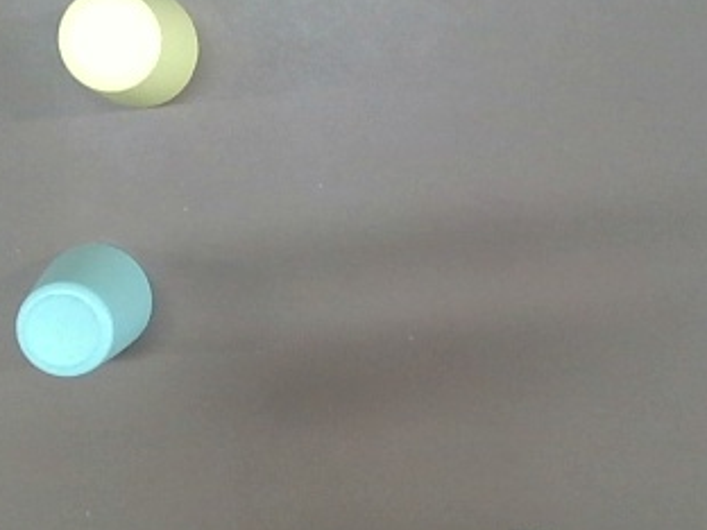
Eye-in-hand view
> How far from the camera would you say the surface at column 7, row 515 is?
60.7 cm
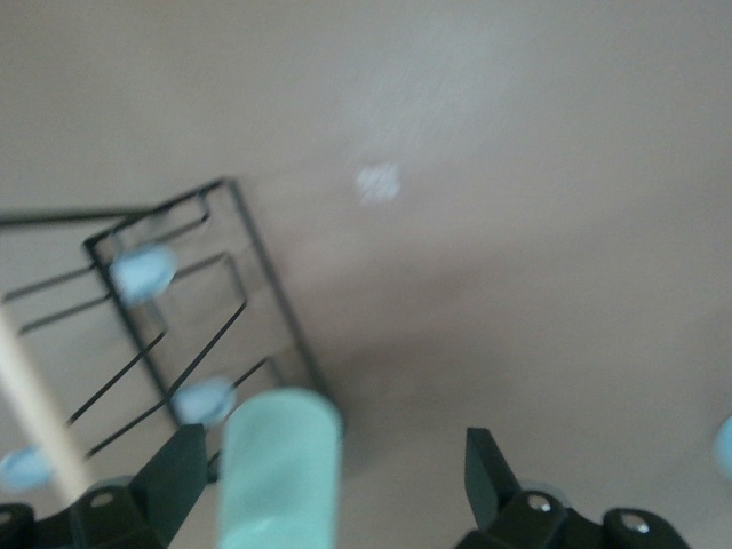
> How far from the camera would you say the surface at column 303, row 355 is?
35.9 cm
